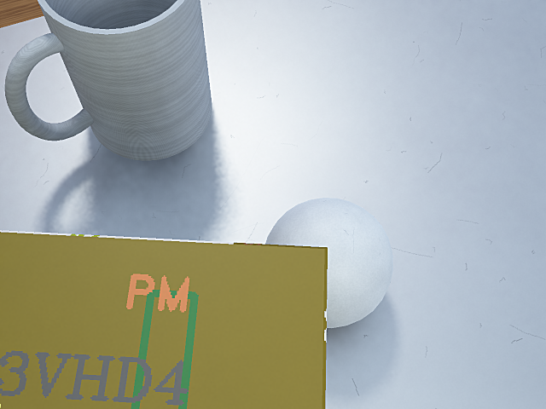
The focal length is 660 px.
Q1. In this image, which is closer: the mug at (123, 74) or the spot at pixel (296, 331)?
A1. spot at pixel (296, 331)

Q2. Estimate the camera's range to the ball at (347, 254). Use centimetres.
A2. 30.6

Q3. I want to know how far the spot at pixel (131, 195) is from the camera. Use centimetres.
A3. 39.1

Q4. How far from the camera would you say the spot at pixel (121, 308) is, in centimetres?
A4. 15.1

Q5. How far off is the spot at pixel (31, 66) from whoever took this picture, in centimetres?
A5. 31.8

